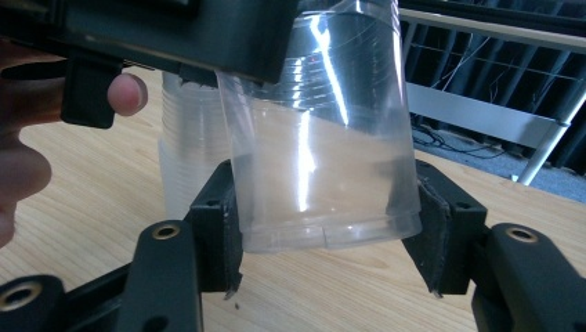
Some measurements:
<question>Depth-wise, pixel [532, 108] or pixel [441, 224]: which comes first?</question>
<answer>pixel [441, 224]</answer>
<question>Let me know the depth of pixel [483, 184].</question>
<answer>39.3cm</answer>
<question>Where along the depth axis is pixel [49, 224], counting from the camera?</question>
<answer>25.1cm</answer>
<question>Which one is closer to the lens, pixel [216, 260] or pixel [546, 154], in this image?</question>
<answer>pixel [216, 260]</answer>
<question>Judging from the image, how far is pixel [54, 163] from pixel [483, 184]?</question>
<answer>51.1cm</answer>
